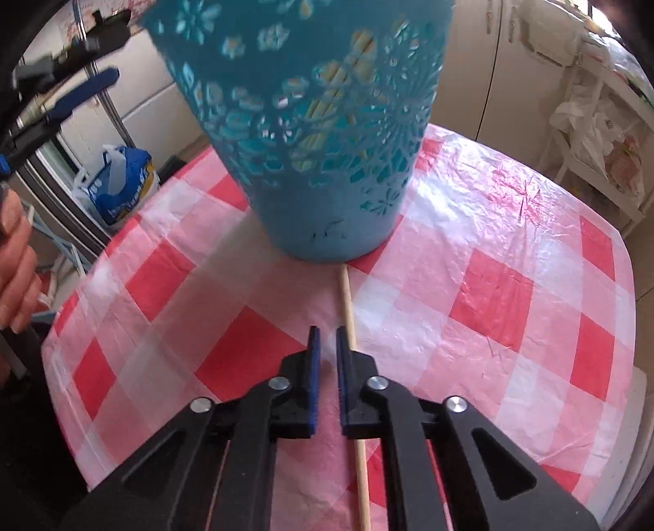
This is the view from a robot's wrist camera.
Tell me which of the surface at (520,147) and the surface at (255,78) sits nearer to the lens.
The surface at (255,78)
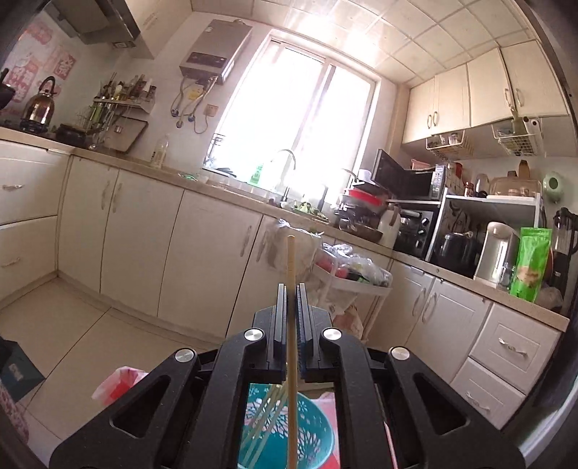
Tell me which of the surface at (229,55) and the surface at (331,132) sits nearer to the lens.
The surface at (229,55)
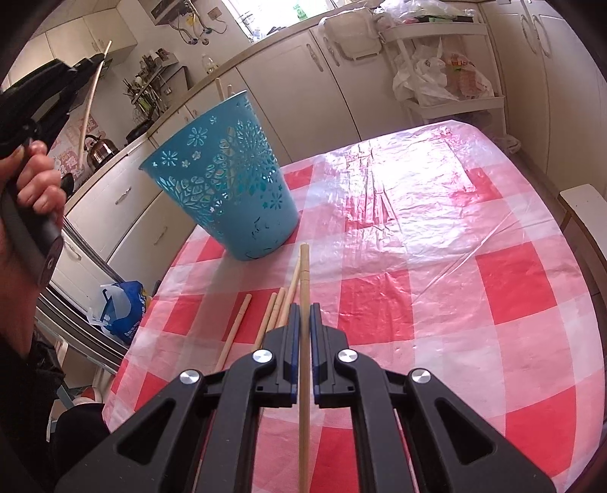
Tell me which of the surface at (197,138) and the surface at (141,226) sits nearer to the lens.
The surface at (197,138)
